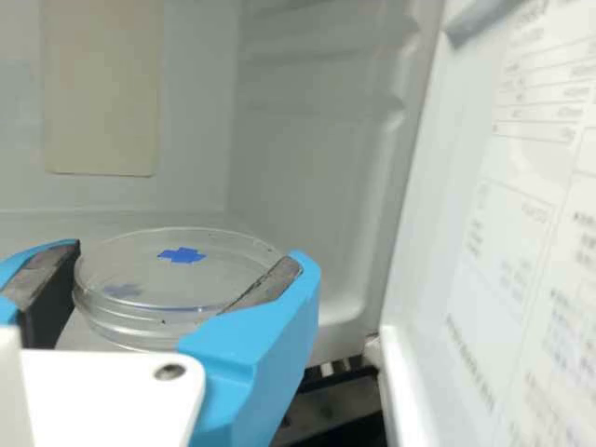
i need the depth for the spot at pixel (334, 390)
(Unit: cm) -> 28.2 cm
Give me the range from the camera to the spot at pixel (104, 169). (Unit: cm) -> 45.2 cm
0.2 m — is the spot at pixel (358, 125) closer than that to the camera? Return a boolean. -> False
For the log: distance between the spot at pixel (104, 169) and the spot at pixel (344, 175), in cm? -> 29.0 cm
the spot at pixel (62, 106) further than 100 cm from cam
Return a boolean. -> False
